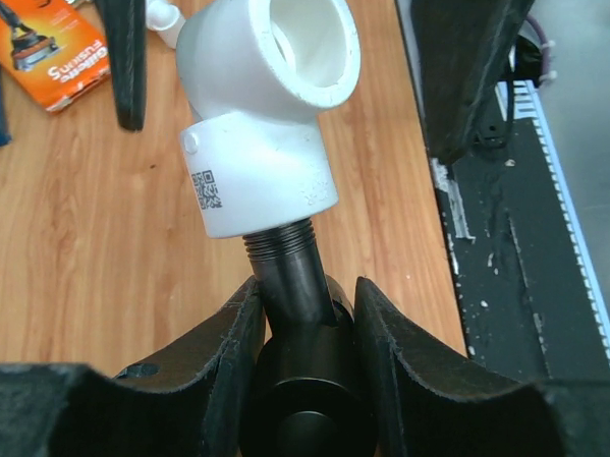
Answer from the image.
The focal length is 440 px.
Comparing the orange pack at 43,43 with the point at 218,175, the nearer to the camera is the point at 218,175.
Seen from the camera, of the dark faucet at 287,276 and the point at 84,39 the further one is the point at 84,39.
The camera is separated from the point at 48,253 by 419 mm.
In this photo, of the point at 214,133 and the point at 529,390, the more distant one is the point at 214,133.
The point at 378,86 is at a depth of 485 mm.
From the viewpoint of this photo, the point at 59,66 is 474 mm away.
